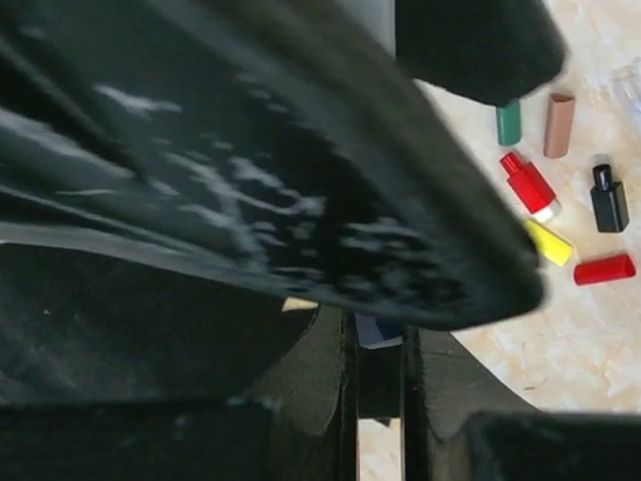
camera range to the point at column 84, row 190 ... 2 inches
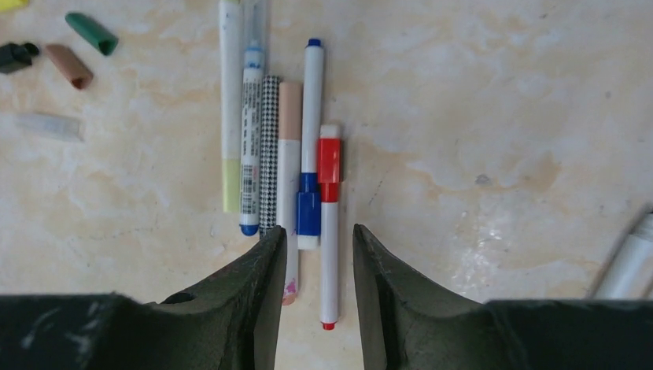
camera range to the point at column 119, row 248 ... 9 inches
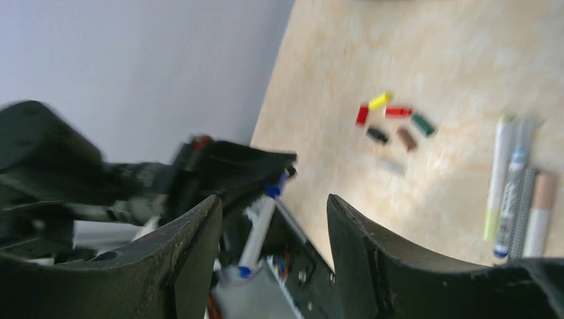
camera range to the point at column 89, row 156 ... 9 inches
